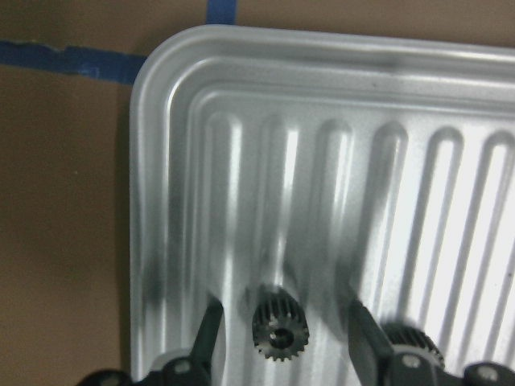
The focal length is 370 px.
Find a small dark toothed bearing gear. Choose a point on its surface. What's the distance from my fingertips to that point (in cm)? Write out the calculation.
Where the fingertips would meet: at (287, 330), depth ≈ 16.0 cm
Small dark toothed bearing gear: at (279, 325), depth ≈ 14.0 cm
Forward = object depth - fingertip depth = 14.0 - 16.0 = -2.0 cm
Right of the fingertips ≈ -0.4 cm
Down from the fingertips ≈ -0.9 cm
Distance = √(forward² + right² + down²) = √((-2.0)² + (-0.4)² + (-0.9)²) = 2.2 cm
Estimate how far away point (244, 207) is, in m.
0.141
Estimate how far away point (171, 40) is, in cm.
11.6
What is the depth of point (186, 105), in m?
0.131
